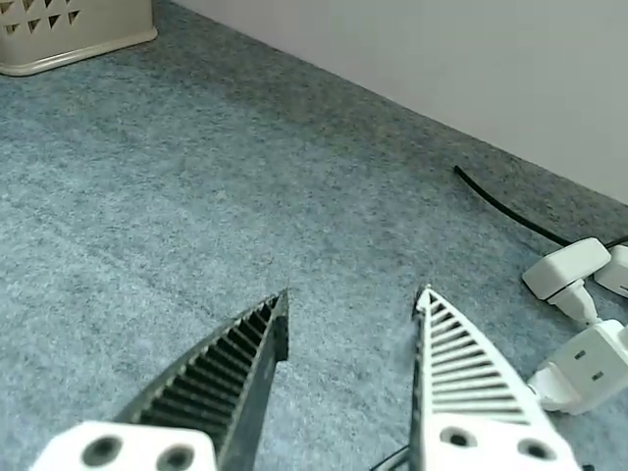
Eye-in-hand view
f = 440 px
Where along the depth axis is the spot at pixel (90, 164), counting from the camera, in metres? Depth: 0.293 m.
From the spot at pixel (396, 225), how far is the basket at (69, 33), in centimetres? Approximately 29.9 cm.
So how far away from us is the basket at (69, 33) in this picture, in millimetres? It's about 353 mm away.
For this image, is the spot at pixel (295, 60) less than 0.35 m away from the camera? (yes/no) No.
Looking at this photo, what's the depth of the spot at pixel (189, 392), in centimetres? About 9.1 cm.
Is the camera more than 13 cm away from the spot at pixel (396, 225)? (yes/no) Yes.
